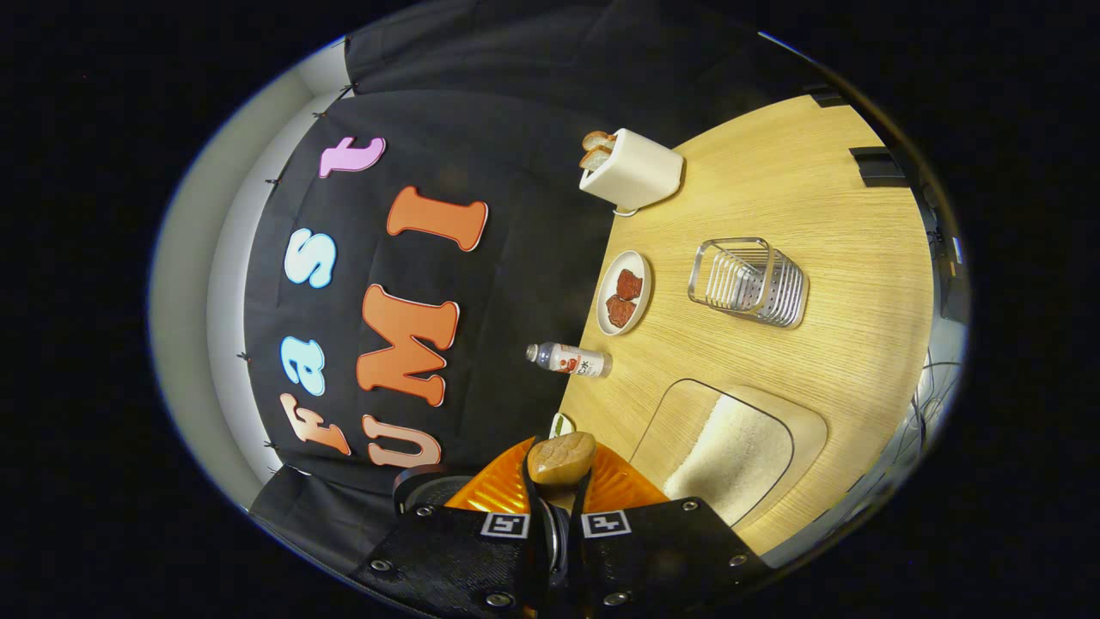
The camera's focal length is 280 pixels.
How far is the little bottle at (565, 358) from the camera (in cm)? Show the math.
Real size ≈ 19.4 cm
Opposite edges: (526, 351), (609, 368)
Size in the image = √((609 - 526)² + (368 - 351)²) = 85 px
Distance from the camera = focal length · real size / size in the image = 280 · 19.4 / 85 = 63.9 cm
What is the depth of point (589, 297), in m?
0.869
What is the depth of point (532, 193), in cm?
77.6
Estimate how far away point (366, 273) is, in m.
0.692
